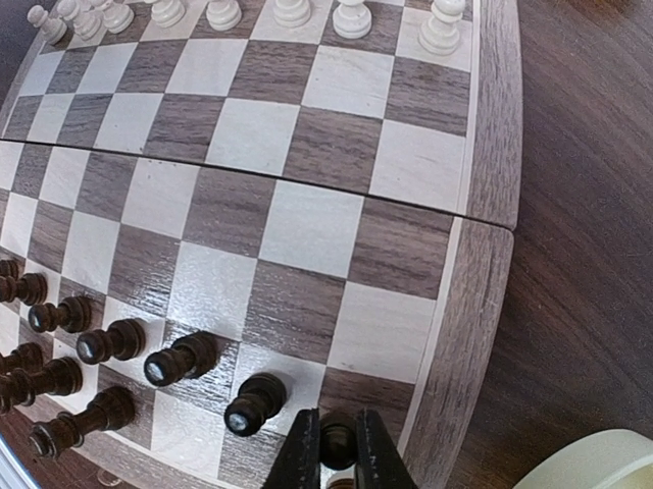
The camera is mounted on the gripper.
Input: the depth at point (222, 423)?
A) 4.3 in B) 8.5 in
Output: A
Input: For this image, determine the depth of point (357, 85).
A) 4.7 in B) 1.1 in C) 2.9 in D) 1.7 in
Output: A
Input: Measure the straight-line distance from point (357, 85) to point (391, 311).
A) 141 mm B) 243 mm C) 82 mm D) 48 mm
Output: C
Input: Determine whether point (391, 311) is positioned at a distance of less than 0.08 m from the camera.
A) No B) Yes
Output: A
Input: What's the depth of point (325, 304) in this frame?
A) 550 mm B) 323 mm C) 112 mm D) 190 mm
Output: C
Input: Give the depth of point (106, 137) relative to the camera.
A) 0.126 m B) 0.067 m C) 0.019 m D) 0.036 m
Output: A
